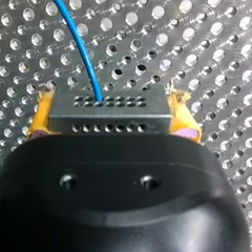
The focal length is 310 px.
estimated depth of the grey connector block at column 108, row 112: 0.117 m.
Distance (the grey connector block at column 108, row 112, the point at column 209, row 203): 0.054 m.
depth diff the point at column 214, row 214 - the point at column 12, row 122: -0.225 m.
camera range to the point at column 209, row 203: 0.076 m.
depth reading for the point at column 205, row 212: 0.074 m.
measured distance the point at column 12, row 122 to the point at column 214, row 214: 0.262 m.
